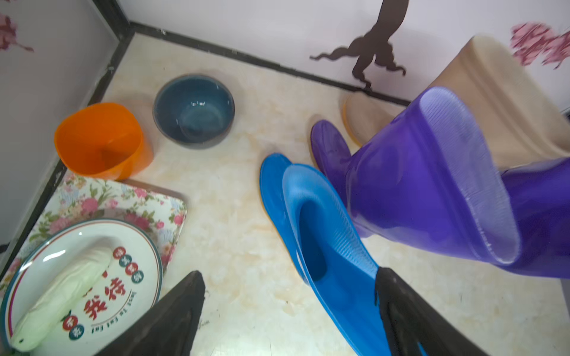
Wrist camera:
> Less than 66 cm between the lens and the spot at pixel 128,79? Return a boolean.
True
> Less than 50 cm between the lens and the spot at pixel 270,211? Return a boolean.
True
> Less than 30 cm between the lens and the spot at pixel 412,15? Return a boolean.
False
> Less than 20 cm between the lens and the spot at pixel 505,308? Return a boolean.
False
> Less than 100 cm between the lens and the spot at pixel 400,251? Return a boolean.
True
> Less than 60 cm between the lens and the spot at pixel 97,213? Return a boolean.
True
